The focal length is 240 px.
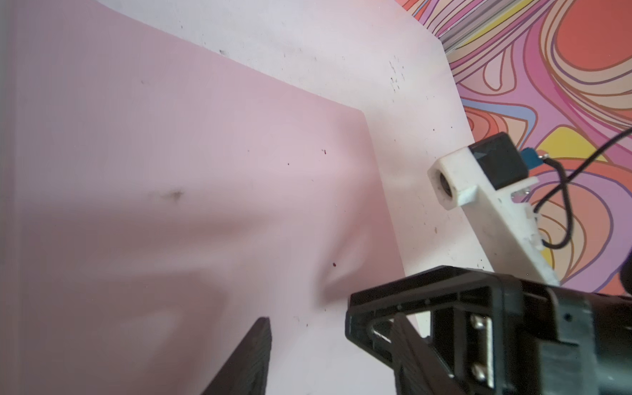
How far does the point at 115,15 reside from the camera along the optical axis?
13.2cm

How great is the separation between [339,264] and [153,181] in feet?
0.42

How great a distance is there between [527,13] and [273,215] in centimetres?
70.6

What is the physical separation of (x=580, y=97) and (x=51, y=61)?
0.72 m

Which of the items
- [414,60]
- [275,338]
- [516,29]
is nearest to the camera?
[275,338]

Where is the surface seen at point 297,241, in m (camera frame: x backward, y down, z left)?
(-0.165, 0.028, 0.012)

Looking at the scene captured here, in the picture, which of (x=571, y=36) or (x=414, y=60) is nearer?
(x=414, y=60)

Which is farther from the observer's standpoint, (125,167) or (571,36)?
(571,36)

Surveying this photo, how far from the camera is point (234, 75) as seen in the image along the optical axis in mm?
168

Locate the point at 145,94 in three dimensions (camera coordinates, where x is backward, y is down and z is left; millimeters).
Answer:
(-130, -50, 89)

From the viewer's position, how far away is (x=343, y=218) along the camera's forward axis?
0.20 meters

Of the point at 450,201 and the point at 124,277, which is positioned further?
the point at 450,201

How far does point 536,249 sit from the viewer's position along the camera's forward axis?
138mm

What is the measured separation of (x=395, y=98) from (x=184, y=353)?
0.33 metres

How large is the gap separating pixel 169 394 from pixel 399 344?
10.1 centimetres

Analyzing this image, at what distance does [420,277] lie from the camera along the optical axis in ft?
0.50

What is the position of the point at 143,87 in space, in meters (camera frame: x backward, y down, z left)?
(-0.130, -0.054, 0.090)

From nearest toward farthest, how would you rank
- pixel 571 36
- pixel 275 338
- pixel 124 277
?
pixel 124 277 → pixel 275 338 → pixel 571 36

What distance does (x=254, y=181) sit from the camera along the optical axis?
0.16 m

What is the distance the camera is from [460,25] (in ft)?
1.87

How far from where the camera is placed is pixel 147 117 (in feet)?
0.42

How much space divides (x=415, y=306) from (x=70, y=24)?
0.22m

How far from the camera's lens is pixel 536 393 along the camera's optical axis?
0.10 meters
